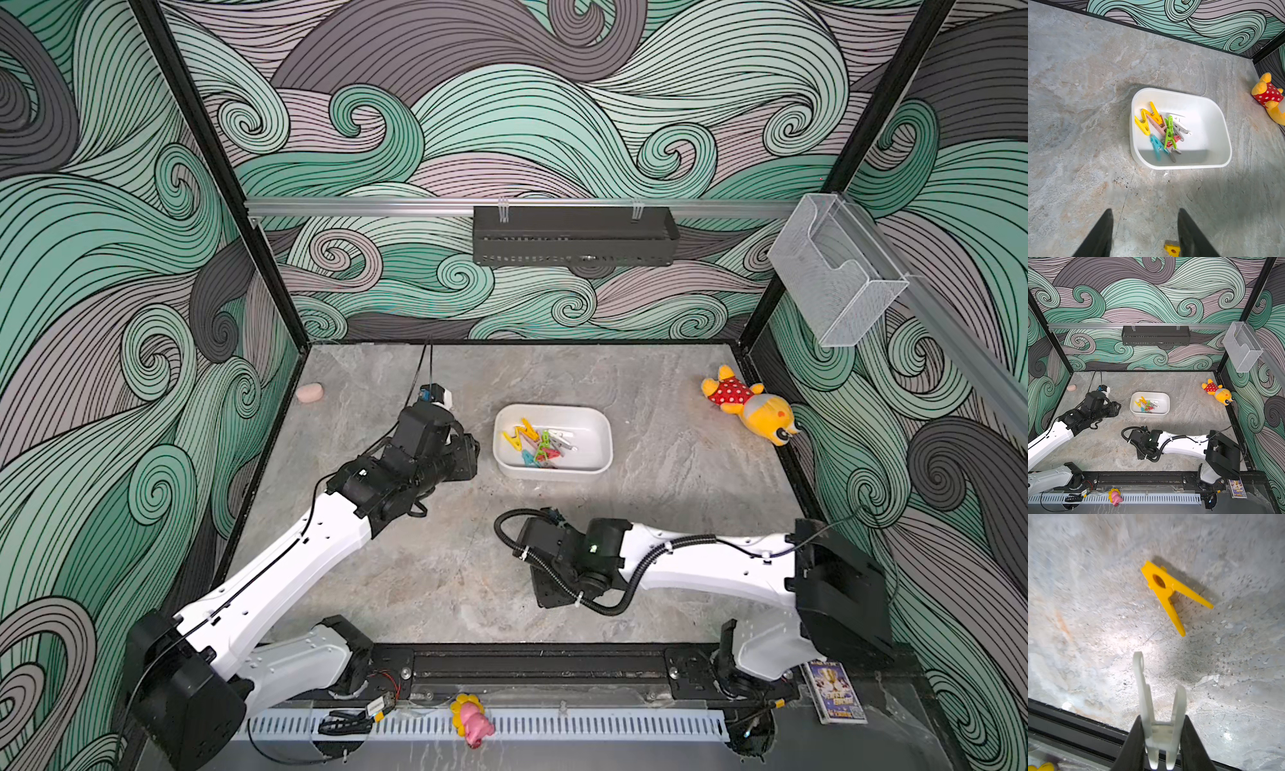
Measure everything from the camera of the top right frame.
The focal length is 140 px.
is the gripper right of the white storage box @ [1204, 124]
Return JSON. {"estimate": false}
How far is it, along the gripper's heading, from the fingertips to the white storage box @ [1204, 124]? Use cm. Return JSON. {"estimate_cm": 32.2}
